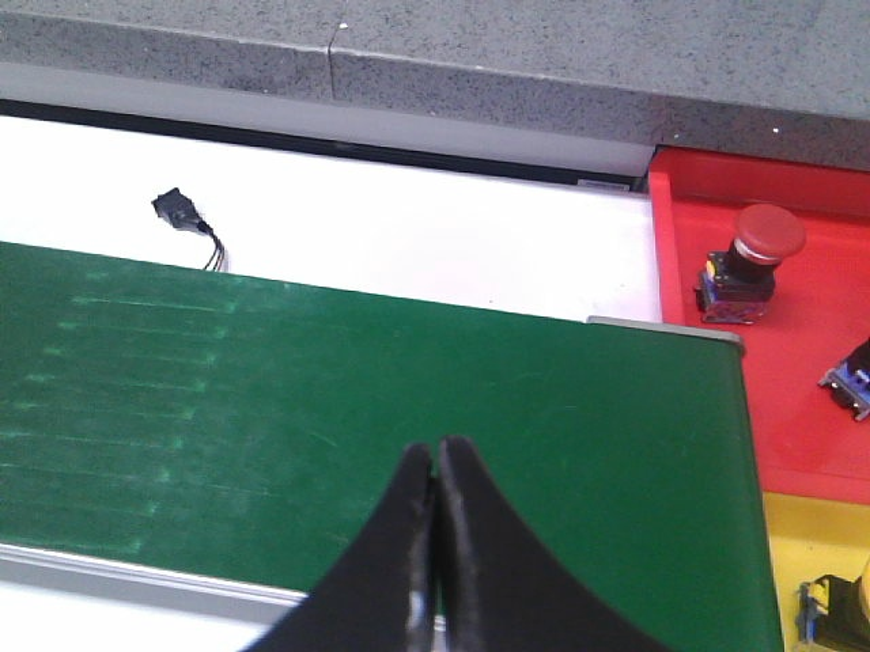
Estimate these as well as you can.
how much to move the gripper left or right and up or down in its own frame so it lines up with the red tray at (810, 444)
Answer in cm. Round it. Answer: Right: 20 cm, down: 13 cm.
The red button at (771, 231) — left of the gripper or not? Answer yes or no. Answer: No.
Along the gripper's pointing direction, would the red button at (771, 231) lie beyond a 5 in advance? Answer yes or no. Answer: Yes.
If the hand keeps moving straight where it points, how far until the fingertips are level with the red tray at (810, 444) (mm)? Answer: 216 mm.
